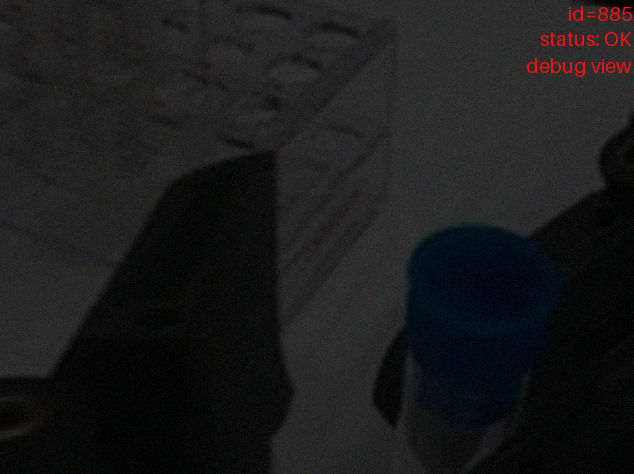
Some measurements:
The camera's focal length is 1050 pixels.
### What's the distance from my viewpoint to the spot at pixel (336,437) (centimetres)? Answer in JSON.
{"answer_cm": 29.4}

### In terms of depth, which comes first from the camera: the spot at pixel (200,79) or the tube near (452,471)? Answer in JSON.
{"answer": "tube near (452,471)"}

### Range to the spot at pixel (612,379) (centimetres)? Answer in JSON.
{"answer_cm": 12.2}

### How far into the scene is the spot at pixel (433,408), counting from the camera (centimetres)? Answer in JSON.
{"answer_cm": 12.2}

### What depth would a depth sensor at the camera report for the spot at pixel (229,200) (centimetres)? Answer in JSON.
{"answer_cm": 9.8}

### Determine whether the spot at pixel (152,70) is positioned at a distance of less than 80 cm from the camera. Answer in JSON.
{"answer": true}

